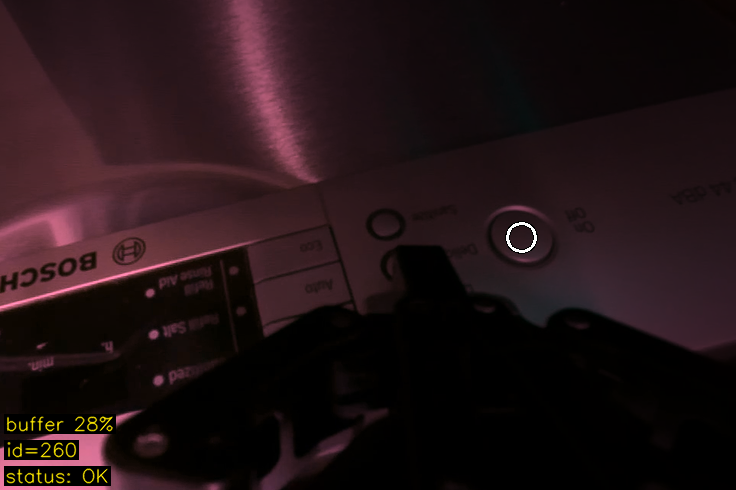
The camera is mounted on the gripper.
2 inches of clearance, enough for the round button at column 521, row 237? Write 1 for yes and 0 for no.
1
